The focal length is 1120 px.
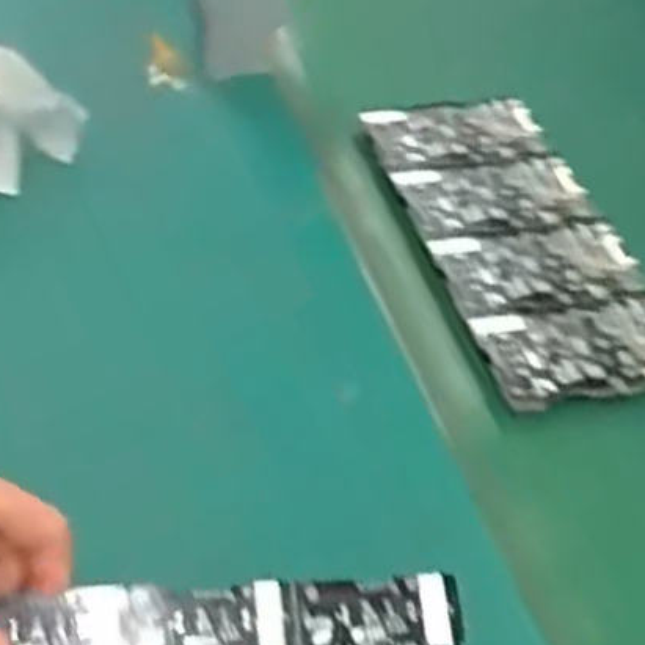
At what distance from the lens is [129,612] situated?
14.89 inches

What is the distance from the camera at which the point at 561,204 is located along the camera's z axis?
625mm

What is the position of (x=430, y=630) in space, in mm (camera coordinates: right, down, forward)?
(36, 105, 391)

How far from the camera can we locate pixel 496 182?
629 mm

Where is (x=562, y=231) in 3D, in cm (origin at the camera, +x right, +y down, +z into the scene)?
(12.2, -4.6, 61.0)

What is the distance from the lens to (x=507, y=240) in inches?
23.50

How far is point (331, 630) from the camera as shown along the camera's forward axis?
1.266 feet

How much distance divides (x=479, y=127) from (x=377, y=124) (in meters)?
0.059

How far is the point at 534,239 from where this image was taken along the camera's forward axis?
60.2 cm

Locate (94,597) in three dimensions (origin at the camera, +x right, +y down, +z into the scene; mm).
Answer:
(-79, 95, 380)

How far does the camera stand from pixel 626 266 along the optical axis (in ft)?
1.943

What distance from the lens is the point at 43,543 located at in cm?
38.2

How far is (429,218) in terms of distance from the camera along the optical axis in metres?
0.606
